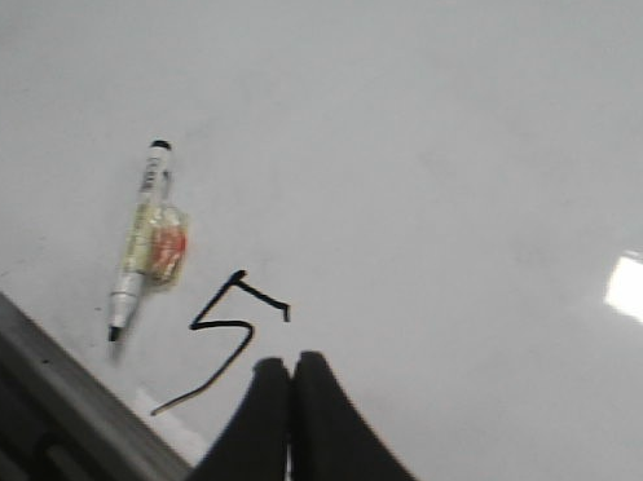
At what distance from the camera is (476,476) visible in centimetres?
26.9

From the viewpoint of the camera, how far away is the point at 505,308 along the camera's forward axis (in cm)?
29.7

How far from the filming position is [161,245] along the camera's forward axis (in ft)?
1.225

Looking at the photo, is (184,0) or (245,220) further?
(184,0)

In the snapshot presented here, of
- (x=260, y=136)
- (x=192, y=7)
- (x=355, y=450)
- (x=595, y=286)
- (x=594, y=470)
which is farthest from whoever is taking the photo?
(x=192, y=7)

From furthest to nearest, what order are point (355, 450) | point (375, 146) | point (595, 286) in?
point (375, 146)
point (595, 286)
point (355, 450)

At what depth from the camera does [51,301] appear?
15.42 inches

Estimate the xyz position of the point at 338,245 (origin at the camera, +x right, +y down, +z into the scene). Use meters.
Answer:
(0.009, 0.002, 0.345)

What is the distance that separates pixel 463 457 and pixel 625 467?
0.061 meters

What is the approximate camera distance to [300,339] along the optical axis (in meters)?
0.326

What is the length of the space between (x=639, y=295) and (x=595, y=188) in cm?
5.7

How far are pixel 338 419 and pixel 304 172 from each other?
0.970ft

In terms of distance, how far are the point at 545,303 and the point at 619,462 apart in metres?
0.070

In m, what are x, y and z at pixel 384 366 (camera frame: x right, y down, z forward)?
(0.030, 0.060, 0.304)

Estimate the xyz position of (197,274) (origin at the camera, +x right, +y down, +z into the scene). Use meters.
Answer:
(-0.073, 0.020, 0.368)

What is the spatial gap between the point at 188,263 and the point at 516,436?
0.203 m

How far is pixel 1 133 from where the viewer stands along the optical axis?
49.8cm

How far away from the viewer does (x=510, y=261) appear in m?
0.307

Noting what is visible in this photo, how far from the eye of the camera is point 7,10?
57.9cm

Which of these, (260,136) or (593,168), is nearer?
(593,168)

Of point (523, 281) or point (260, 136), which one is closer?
point (523, 281)

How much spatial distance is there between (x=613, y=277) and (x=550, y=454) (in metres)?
0.082

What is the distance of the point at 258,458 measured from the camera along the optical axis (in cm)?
7.9
